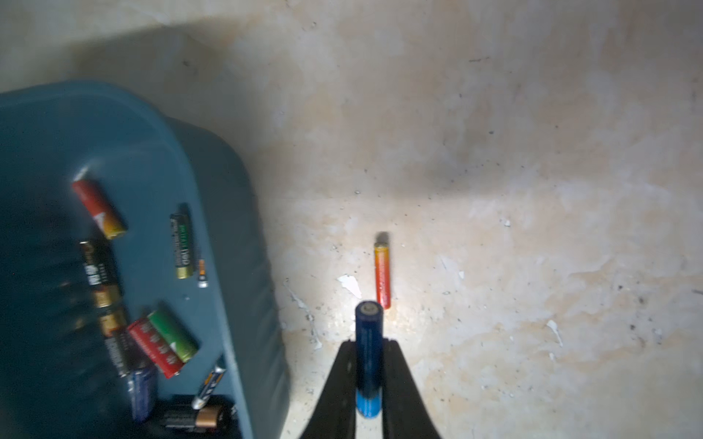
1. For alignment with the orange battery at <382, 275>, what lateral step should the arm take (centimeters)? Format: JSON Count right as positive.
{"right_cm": 1.6}
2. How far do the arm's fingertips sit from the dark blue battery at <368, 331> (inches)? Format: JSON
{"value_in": 0.9}
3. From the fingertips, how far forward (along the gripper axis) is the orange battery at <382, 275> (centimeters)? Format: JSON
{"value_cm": 6.7}
